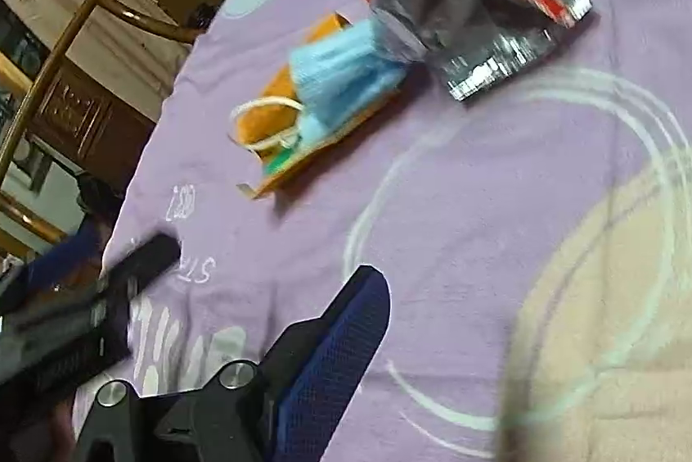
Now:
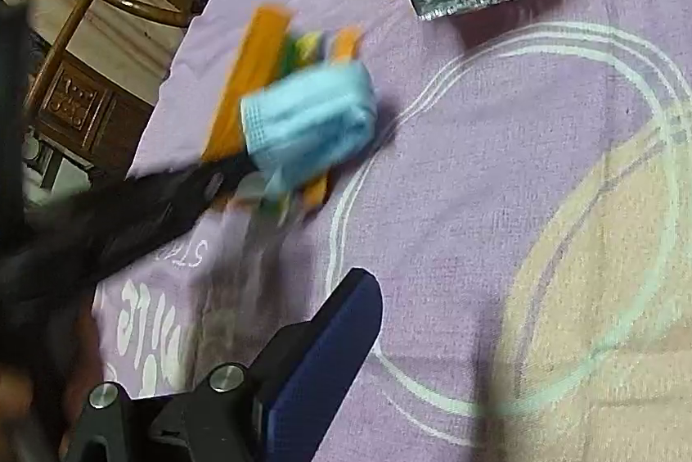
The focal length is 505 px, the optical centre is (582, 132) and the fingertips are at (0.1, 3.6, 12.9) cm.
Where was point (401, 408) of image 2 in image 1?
[413, 421]
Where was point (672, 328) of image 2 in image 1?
[667, 349]
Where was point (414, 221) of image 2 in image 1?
[427, 250]
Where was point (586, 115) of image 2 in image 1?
[591, 157]
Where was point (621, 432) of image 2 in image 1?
[620, 442]
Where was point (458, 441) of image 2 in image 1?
[468, 451]
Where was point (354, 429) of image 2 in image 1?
[366, 442]
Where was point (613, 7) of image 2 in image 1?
[617, 59]
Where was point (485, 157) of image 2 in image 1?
[496, 193]
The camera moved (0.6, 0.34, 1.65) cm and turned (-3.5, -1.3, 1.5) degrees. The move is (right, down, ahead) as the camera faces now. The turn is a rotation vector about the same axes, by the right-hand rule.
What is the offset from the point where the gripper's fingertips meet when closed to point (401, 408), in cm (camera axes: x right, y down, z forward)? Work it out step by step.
Same point in image 1: (413, 421)
Lens distortion: noticeable, but triangulation still works here
Without the rotation = (413, 421) rotated by (3.5, 1.3, -1.5) degrees = (438, 384)
Parallax in x = 438 - 401 = 37 px
Pixels from centre = 438 - 582 = -144 px
Depth = (focal length * move right - pixels from centre * move ahead) / parallax = (505 * 0.6 - (-144) * 1.65) / 37 = (303 - (-237.6)) / 37 = 540.6 / 37 = 14.6 cm
Right of the camera ≈ -6.2 cm
Down from the camera ≈ 9.4 cm
From the fingertips = (right, down, depth) - fingertips = (-6.2, 9.4, 14.6) - (0.1, 3.6, 12.9) = (-6.3, 5.8, 1.7) cm
Would the fingertips close on that exact spot? no
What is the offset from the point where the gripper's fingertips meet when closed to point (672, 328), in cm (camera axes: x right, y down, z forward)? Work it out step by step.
Same point in image 1: (667, 349)
Lens distortion: too large to triangulate
Estimated depth ≈ 11.9 cm
Right of the camera ≈ 2.3 cm
Down from the camera ≈ 4.9 cm
From the fingertips = (right, down, depth) - fingertips = (2.3, 4.9, 11.9) - (0.1, 3.6, 12.9) = (2.2, 1.3, -1.0) cm
Would the fingertips close on that exact spot? maybe
